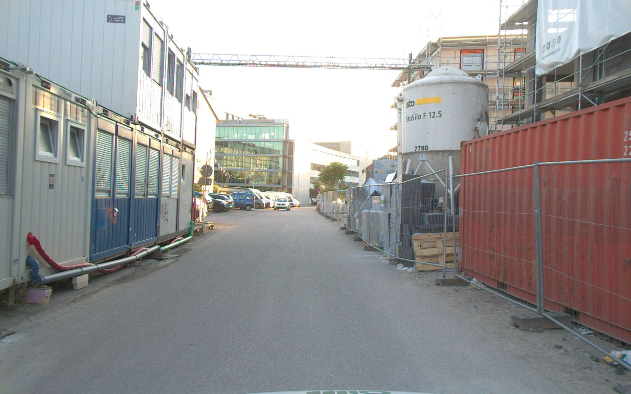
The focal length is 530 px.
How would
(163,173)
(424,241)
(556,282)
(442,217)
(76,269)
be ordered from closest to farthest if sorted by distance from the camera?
1. (556,282)
2. (76,269)
3. (424,241)
4. (442,217)
5. (163,173)

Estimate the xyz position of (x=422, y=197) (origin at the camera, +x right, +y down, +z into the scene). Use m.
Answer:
(2.51, 0.10, 13.03)

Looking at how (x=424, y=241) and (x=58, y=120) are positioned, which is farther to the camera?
(x=424, y=241)

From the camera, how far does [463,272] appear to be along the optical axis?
11.6m

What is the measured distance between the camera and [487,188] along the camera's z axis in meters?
9.39

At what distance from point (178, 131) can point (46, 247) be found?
879 centimetres

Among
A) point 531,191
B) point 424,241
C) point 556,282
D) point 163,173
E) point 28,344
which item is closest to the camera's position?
point 28,344

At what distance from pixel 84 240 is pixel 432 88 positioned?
929 centimetres

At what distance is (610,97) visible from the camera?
16173 mm

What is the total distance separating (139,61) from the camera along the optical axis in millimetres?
12510

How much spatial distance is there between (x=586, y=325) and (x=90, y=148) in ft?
26.8

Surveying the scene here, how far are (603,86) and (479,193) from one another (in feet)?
26.9

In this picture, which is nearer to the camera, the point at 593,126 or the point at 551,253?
the point at 593,126

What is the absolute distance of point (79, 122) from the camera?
29.0ft

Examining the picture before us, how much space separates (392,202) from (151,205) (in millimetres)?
6241

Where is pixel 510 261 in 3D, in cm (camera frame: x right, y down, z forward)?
(307, 104, 859)

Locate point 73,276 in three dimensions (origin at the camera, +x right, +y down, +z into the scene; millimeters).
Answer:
(-3980, 1263, 8532)

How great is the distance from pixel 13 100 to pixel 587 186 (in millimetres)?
7260

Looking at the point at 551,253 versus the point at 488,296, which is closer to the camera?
the point at 551,253

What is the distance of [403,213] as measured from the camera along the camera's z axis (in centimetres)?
1294

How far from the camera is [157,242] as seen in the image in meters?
14.4

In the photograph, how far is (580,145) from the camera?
6692mm

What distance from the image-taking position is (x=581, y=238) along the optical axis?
21.4 feet
